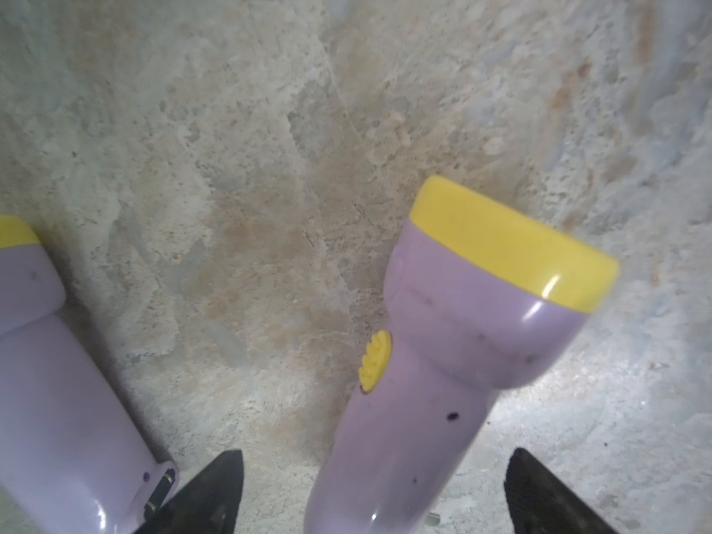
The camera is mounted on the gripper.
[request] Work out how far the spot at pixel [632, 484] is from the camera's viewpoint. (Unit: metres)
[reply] It's about 0.102 metres away.
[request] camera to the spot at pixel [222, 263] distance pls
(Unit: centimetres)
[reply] Depth: 11.3 centimetres.
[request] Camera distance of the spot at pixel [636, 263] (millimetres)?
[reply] That's 86 millimetres.
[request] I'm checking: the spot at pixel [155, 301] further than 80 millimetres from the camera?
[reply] yes
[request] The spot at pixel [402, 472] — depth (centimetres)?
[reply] It's about 7.7 centimetres away.
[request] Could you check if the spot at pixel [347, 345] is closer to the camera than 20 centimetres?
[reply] yes
